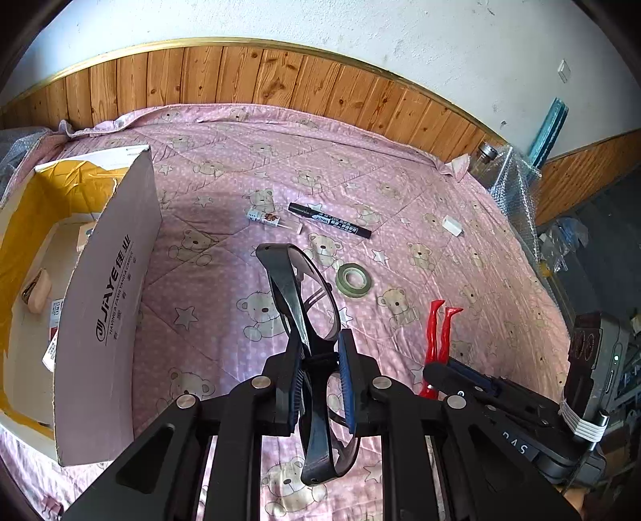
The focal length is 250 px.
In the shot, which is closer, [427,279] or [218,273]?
[218,273]

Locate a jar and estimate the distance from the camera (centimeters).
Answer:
(486,154), 57.9 centimeters

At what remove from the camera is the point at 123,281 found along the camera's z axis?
0.174m

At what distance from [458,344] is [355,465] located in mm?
225

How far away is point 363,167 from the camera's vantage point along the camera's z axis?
1.706 ft

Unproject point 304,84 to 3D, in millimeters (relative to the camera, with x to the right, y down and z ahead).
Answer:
(-37, -435, 451)

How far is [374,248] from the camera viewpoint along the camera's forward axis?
1.206ft

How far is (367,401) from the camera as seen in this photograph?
0.238ft

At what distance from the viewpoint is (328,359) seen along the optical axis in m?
0.110

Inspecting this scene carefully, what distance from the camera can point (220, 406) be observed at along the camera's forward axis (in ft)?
0.227

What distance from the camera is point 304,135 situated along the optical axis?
1.732ft

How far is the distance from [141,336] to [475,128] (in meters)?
0.957

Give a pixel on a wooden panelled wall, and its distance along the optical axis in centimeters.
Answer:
(240, 76), 40.1 centimeters

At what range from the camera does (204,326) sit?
0.232 meters

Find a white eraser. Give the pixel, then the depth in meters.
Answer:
(452, 225), 0.465 meters

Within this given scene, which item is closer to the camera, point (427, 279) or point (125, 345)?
point (125, 345)

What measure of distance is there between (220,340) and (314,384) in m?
0.160

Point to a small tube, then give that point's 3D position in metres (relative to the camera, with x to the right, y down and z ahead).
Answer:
(273, 219), at (-0.066, -0.074, 0.335)

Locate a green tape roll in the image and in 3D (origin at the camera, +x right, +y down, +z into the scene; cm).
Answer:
(353, 279), at (4.3, 1.1, 32.0)

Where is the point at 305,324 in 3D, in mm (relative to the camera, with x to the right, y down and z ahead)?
(-7, 24, 111)

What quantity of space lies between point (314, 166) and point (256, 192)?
0.159m

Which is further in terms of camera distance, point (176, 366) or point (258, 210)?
point (258, 210)

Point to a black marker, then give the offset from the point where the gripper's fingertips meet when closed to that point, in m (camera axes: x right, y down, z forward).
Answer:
[328, 221], offset (0.012, -0.111, 0.233)
